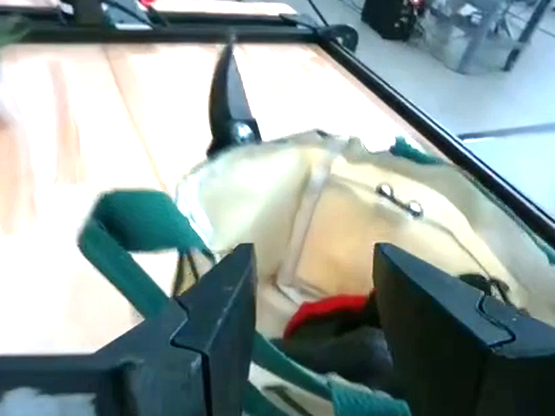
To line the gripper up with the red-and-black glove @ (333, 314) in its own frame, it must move 7 cm down.
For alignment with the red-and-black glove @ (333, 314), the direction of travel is right.
